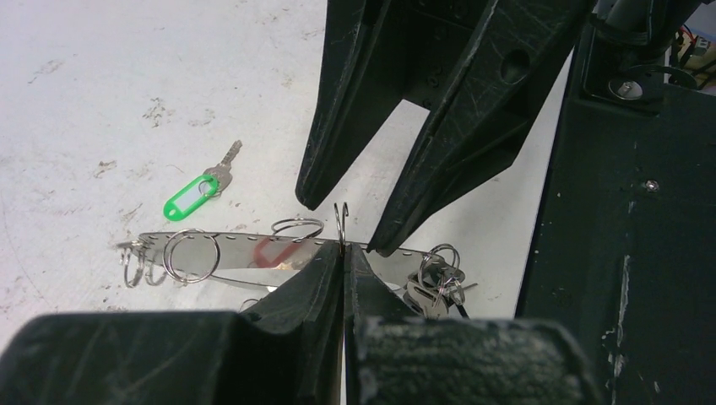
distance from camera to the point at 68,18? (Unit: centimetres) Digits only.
41.4

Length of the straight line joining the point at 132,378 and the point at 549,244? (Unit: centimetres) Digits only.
29.6

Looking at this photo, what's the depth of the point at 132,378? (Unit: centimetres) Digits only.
3.0

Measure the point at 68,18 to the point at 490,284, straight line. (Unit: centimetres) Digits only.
52.7

